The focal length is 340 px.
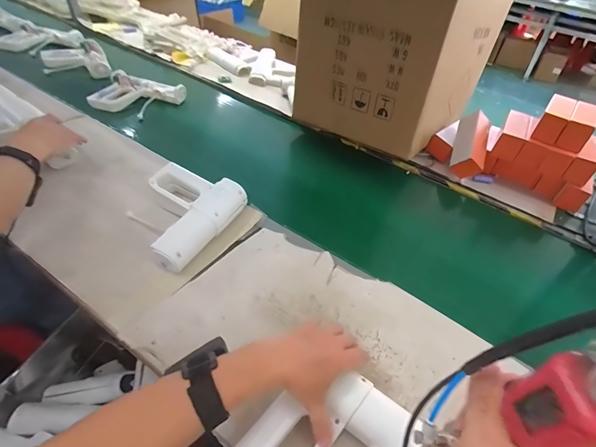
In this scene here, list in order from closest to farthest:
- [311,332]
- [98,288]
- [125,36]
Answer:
[311,332], [98,288], [125,36]

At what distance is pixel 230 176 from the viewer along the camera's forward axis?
1407 mm

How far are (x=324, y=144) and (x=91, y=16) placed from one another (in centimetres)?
132.4

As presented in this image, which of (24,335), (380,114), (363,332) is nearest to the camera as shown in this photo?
(363,332)

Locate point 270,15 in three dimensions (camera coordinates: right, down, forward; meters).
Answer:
(-0.147, -1.201, 2.066)

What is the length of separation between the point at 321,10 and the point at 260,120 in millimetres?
594

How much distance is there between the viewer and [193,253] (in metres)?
0.636

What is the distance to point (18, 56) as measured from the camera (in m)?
1.565

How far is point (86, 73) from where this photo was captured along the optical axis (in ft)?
4.237

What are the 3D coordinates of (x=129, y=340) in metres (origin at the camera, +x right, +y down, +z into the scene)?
(-0.253, 0.180, 0.521)

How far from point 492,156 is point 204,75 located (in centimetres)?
108.4

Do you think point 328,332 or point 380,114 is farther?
point 380,114

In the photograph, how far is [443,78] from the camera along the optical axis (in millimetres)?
765

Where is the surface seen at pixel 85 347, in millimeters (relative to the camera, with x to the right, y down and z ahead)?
(-625, 371, 1025)

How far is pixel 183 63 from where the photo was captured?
4.438 feet

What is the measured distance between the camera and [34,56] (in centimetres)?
138.9

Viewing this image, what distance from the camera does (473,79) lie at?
1.035 metres

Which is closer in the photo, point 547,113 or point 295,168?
point 547,113

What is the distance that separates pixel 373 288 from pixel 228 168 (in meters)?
0.981

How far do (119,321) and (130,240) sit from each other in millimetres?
197

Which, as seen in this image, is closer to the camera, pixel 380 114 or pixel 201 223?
pixel 201 223

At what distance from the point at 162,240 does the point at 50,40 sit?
1.330m

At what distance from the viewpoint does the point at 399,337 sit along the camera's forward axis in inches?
20.62
